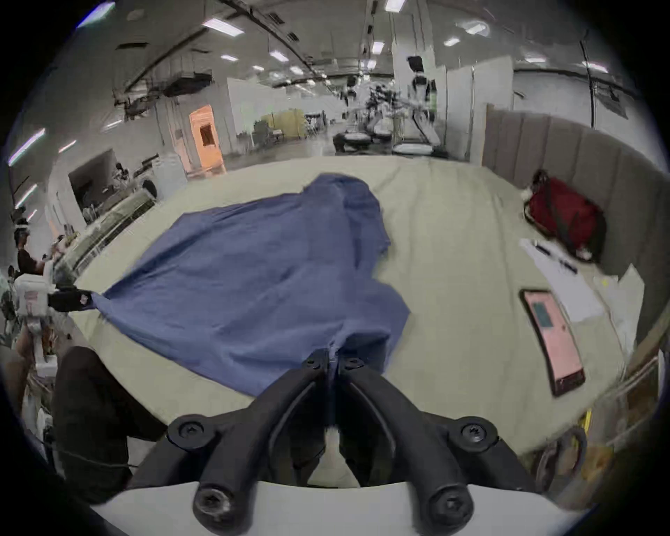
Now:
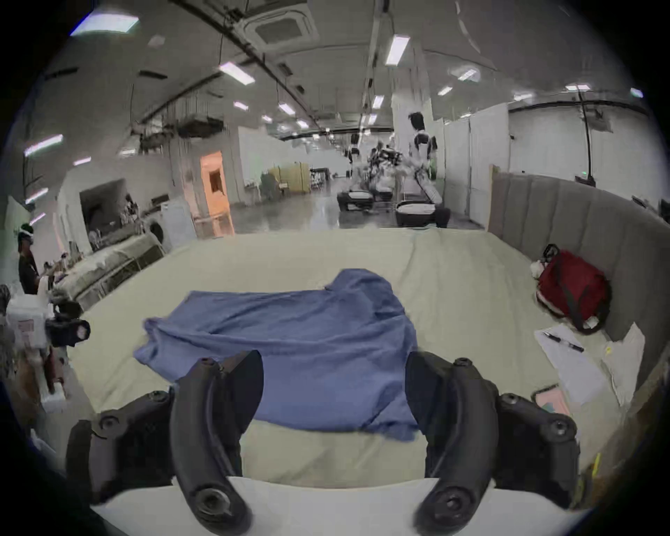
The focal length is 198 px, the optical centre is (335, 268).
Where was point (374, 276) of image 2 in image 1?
[352, 178]
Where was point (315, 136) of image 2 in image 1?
[310, 82]
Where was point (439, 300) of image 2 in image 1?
[417, 201]
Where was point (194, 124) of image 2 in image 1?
[181, 82]
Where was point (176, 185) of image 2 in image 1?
[166, 143]
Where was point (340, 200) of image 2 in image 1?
[336, 142]
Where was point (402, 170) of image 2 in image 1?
[400, 113]
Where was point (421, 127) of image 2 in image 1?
[419, 69]
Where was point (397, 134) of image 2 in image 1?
[397, 79]
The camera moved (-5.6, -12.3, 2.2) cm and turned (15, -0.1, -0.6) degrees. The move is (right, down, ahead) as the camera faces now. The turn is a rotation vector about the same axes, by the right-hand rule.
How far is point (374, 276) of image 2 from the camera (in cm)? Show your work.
Match in image 1: (352, 178)
Lens distortion: too large to triangulate
Depth by eye ≈ 47.3 cm
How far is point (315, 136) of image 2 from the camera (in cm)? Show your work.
Match in image 1: (310, 82)
Lens distortion: too large to triangulate
Depth by eye ≈ 644.5 cm
